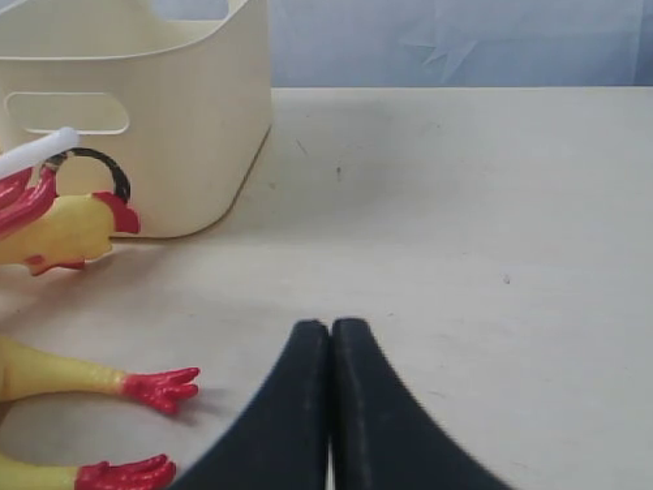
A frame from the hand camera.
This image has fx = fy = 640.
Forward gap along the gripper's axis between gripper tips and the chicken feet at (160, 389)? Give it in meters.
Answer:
Around 0.176 m
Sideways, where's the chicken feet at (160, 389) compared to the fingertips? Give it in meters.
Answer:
Left 0.085 m
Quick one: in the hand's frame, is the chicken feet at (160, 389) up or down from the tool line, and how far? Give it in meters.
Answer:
Down 0.137 m
